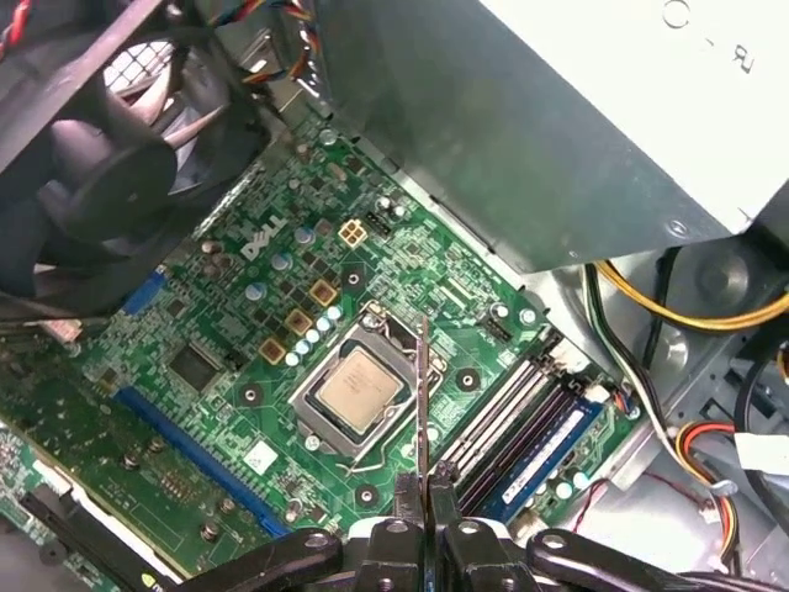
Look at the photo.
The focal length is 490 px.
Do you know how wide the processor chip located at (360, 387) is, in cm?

~2.9 centimeters

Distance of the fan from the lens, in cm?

~12.5 centimeters

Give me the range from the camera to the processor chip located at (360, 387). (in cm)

~23.3 centimeters

